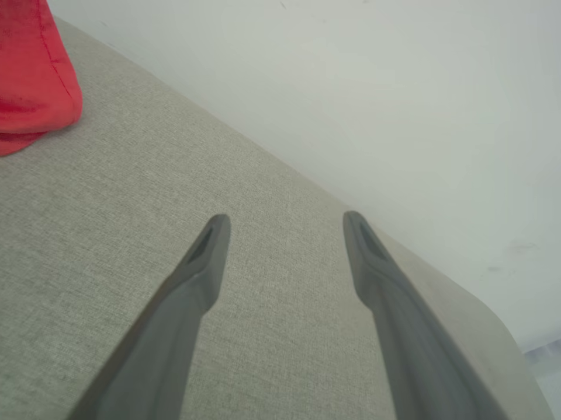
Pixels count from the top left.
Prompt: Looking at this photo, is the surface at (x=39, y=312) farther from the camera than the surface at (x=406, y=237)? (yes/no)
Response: No

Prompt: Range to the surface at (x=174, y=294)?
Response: 3 inches

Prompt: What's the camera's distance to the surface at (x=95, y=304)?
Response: 7 inches

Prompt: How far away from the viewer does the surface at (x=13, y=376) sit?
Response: 6 inches

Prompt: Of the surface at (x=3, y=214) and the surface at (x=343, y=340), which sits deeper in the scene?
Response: The surface at (x=343, y=340)

